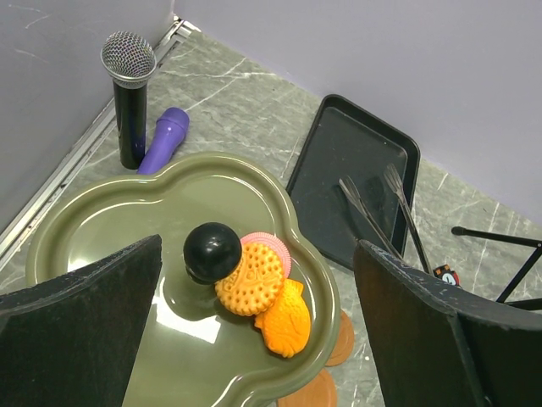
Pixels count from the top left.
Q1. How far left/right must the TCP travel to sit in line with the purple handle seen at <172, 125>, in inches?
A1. 6 inches left

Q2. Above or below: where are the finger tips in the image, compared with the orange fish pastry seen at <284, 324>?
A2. Above

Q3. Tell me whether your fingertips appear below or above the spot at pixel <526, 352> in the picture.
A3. Above

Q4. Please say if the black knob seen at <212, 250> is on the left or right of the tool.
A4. Left

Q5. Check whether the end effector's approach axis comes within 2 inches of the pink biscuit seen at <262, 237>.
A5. No

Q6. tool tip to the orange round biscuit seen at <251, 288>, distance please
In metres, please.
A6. 0.07 metres

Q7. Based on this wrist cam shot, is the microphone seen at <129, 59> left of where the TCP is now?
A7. Yes

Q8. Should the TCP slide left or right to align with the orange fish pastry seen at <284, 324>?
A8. Right

